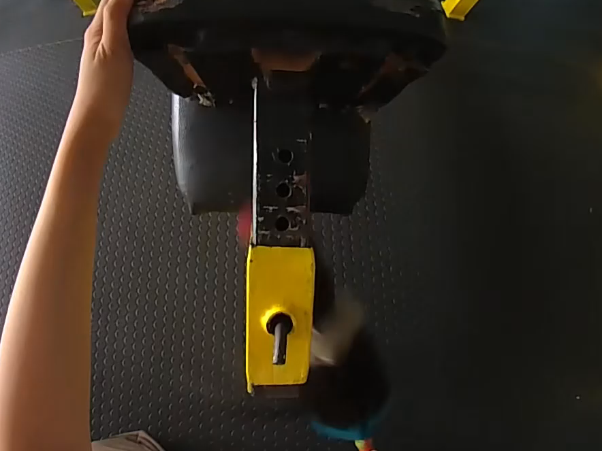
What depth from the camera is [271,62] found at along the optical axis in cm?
33.0

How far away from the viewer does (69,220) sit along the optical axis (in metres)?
0.22

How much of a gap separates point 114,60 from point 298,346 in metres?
0.28

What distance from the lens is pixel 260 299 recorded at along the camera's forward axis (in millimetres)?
368

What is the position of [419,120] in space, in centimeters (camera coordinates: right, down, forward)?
(31.2, -27.6, 104.7)

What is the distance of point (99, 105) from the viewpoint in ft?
0.78

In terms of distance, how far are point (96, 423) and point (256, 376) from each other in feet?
1.66

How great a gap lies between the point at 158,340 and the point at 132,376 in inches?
3.46

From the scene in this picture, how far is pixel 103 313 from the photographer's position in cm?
75.3

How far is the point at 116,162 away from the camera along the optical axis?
0.91m

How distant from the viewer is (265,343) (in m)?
0.37

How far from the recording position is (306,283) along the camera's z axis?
369 mm

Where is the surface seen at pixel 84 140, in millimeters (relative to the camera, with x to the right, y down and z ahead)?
(-133, -55, 233)

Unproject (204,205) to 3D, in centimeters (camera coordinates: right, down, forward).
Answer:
(-12.0, -2.5, 51.5)

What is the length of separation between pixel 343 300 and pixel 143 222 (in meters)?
0.53

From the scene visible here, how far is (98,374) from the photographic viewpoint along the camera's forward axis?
70.3cm
